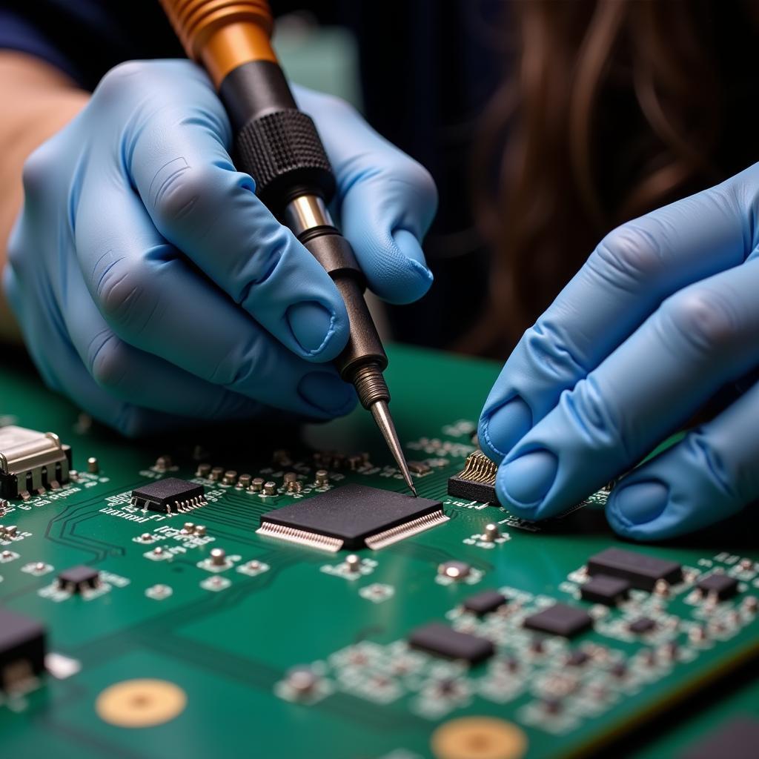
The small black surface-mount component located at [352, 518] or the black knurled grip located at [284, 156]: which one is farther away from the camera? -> The black knurled grip.
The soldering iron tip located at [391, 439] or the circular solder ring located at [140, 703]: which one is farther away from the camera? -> The soldering iron tip.
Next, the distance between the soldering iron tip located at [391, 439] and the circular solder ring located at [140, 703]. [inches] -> 3.2in.
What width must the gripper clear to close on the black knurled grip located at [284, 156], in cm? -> 1.6cm.
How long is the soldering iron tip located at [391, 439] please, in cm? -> 1.8cm.
